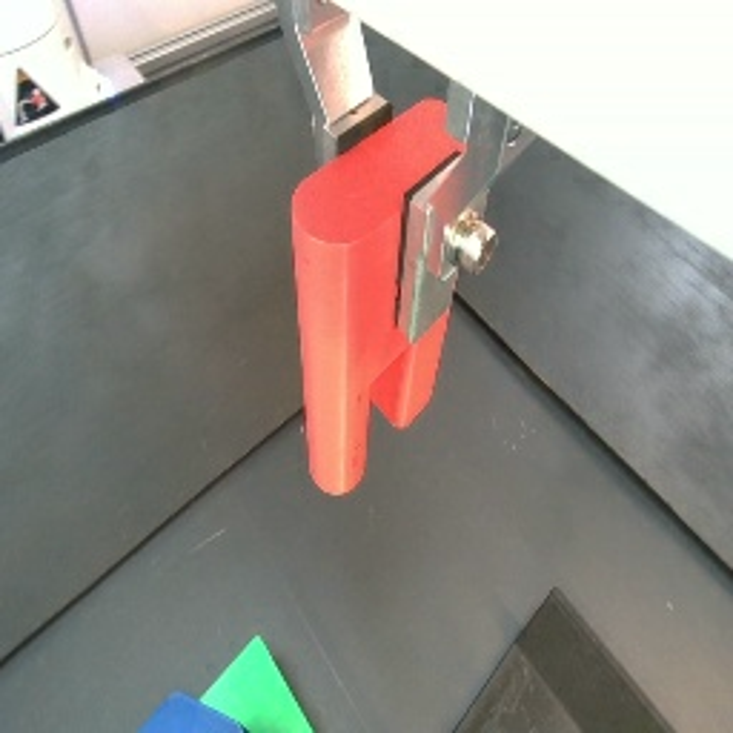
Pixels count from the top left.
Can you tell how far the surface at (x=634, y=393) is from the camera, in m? 0.355 m.
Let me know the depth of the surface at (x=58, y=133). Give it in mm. 290 mm.
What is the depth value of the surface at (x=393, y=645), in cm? 30.3 cm.
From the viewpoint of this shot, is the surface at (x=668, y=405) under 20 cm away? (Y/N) N.
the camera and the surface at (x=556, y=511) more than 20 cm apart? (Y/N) Y.
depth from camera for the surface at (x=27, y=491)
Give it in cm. 29.0 cm.
